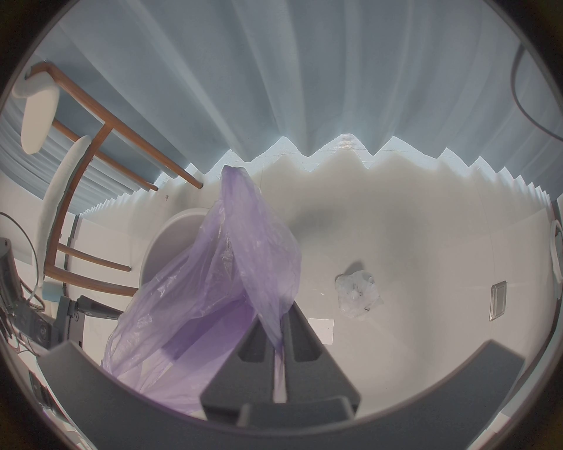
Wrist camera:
Between the surface at (310, 153) and the surface at (339, 246), which is nearer the lens?
The surface at (339, 246)
Between the surface at (409, 231) and the surface at (379, 184), which is nearer the lens?
The surface at (409, 231)
Between the surface at (280, 204) and the surface at (379, 316), which is nearer the lens?
The surface at (379, 316)
What's the length of the vector from the surface at (409, 231) to the surface at (339, 246) (m)? A rough figure will do.
Approximately 0.21 meters
Based on this photo, what's the distance between the surface at (379, 316) and the surface at (310, 153) (m)? A rough figure will do.
Approximately 0.48 meters
